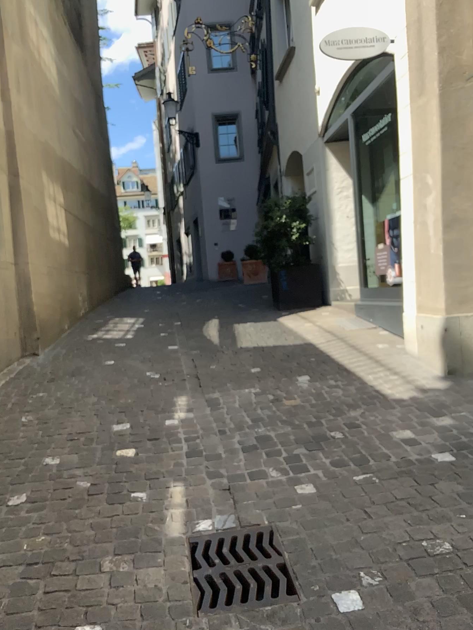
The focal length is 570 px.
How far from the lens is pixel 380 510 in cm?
251

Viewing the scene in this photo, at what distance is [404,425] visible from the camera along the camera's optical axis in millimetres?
3412

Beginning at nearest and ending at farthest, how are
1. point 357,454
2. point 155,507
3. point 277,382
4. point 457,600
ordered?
point 457,600 → point 155,507 → point 357,454 → point 277,382

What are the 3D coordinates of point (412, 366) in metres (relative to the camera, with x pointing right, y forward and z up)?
(1.39, 4.48, -0.41)

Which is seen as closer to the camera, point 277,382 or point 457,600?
point 457,600

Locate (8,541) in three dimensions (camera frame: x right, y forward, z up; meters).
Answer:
(-0.98, 2.45, -0.97)

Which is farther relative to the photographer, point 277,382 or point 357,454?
point 277,382

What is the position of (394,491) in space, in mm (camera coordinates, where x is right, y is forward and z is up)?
(735, 2656, -824)

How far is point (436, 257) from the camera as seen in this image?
4268 mm

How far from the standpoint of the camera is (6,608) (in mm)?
2034

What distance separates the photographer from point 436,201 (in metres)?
4.26

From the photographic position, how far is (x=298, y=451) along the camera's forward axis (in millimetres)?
3189

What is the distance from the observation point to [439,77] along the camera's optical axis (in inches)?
168

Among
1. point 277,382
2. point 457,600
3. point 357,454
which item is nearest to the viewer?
point 457,600

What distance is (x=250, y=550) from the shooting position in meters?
2.34

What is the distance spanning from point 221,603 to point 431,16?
4.23 meters

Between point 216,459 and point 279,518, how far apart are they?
2.33 ft

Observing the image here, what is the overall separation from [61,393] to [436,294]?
118 inches

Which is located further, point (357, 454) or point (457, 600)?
point (357, 454)

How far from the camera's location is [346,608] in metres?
1.93

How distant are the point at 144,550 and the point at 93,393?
7.34 ft

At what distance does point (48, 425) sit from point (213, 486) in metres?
1.46

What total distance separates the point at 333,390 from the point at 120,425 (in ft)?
5.00
